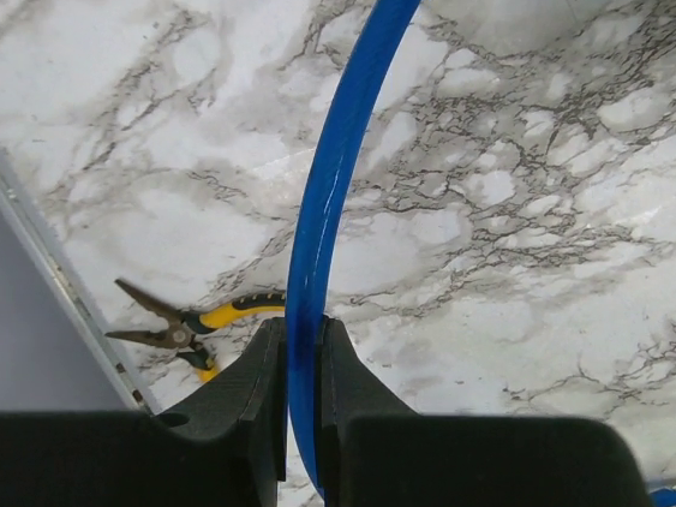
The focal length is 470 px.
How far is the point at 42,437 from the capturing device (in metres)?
0.032

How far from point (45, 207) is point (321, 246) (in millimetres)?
284

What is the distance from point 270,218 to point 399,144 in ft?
0.321

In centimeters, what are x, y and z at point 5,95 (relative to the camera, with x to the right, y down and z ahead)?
(-22.6, -10.7, 31.5)

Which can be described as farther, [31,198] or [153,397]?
[153,397]

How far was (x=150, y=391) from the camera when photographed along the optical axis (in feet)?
1.187

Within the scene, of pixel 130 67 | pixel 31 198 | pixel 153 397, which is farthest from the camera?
pixel 153 397

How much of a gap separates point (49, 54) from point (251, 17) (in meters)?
0.137

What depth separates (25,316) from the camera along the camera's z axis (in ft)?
1.125

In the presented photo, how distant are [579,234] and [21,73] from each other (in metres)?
0.384

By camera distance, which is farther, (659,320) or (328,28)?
(659,320)

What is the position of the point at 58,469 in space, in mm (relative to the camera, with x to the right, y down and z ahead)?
(-19, 15, 30)

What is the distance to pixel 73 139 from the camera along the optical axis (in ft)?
1.044

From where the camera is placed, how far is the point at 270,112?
12.03 inches

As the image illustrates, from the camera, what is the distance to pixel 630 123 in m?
0.292

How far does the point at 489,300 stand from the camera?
32.5cm

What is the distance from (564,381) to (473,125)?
19.1 cm

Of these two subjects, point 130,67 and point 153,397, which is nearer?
point 130,67

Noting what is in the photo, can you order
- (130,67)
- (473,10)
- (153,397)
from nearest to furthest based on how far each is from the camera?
(473,10), (130,67), (153,397)

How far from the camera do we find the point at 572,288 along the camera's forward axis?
0.319 meters

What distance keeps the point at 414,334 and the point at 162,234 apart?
0.192 metres

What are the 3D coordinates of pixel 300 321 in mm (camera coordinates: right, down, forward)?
(-11, 20, 140)

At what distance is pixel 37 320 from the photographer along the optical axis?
0.348 m
